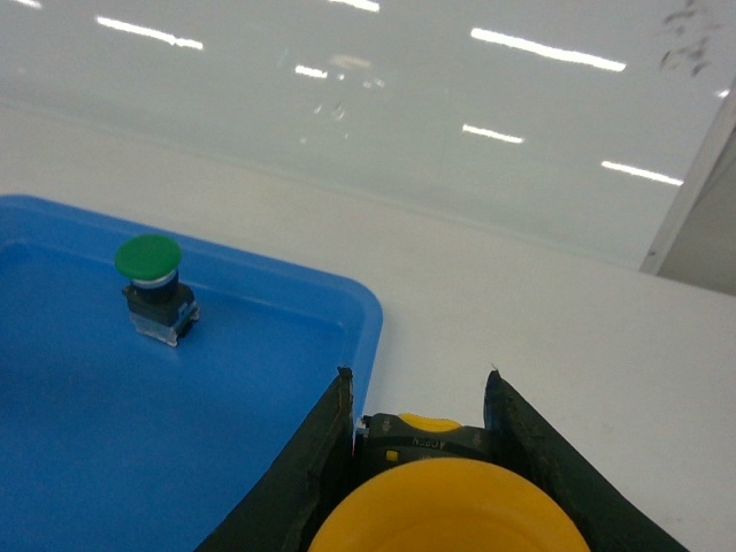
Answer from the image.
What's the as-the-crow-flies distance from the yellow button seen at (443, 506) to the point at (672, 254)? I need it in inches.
approximately 22.1 inches
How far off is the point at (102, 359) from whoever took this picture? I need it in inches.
approximately 12.2 inches
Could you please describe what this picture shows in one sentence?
A gripper with black fingers is at the bottom of the view, with a yellow-capped black part between them, next to a blue tray holding a green-capped button-like part on a pale surface.
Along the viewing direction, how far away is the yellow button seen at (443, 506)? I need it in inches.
approximately 2.4 inches
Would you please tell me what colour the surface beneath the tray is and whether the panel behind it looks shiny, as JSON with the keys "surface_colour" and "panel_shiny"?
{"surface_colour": "off-white", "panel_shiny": true}
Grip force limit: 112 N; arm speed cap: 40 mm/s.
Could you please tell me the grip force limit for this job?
112 N
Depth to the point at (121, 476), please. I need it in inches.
approximately 10.4 inches
